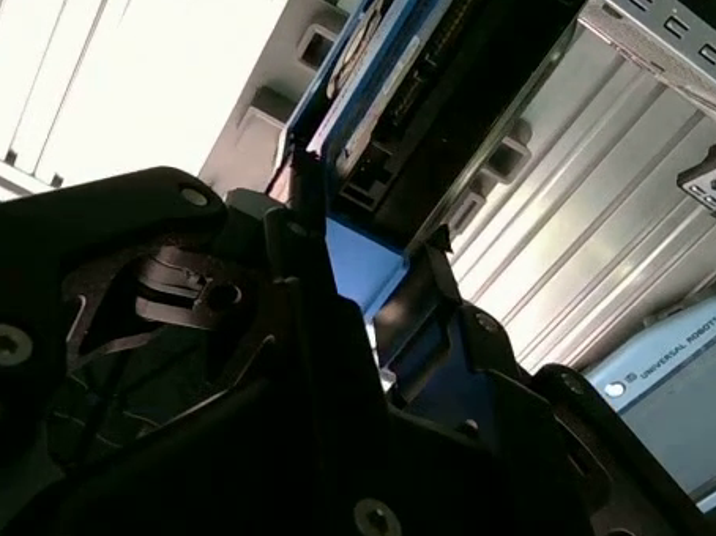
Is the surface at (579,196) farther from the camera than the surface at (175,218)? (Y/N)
Y
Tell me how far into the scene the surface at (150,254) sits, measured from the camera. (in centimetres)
Roughly 9.9 centimeters from the viewpoint.
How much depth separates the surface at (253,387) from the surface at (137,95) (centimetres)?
It's 37.6 centimeters farther away.
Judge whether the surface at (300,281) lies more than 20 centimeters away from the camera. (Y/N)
N
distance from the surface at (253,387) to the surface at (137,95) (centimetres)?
I'd say 43.3 centimeters.
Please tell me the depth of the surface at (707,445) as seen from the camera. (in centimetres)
62.3 centimeters, roughly.
